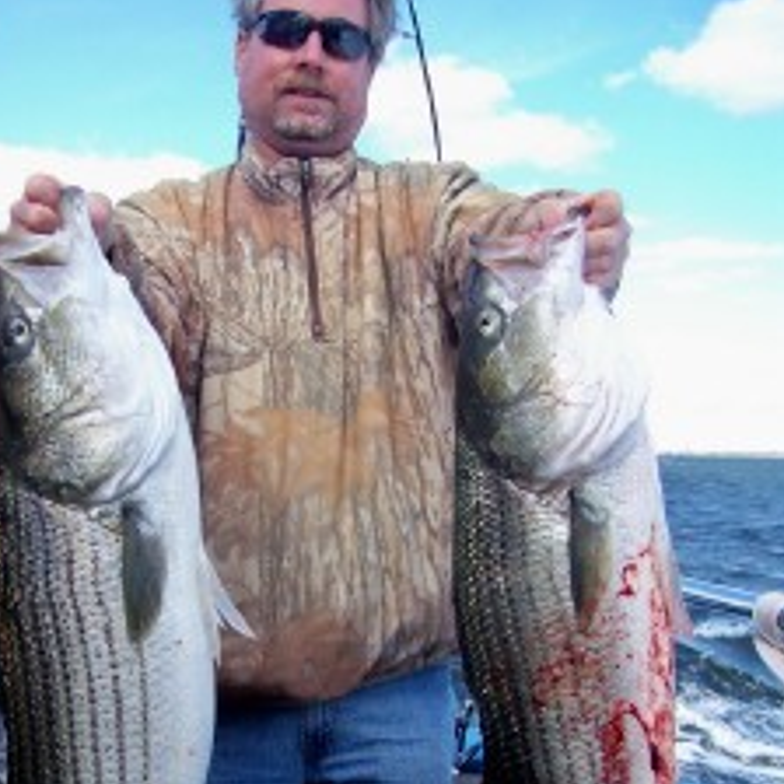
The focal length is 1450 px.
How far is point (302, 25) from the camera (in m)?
1.676
